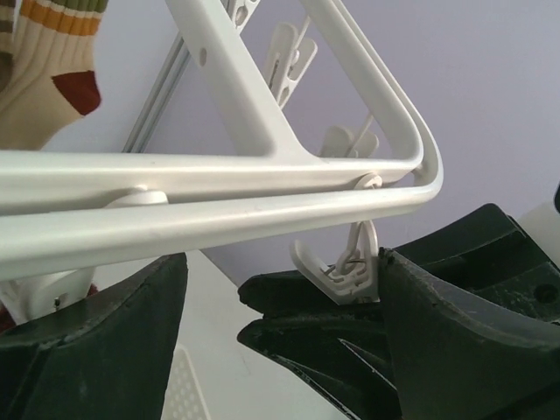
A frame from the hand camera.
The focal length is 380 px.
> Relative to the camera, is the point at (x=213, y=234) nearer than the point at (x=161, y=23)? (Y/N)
Y
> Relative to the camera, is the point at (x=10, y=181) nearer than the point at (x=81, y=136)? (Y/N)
Y
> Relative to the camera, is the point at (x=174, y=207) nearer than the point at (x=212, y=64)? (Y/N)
Y
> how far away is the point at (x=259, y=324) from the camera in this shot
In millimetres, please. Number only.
141
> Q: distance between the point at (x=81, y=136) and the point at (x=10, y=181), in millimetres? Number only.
756
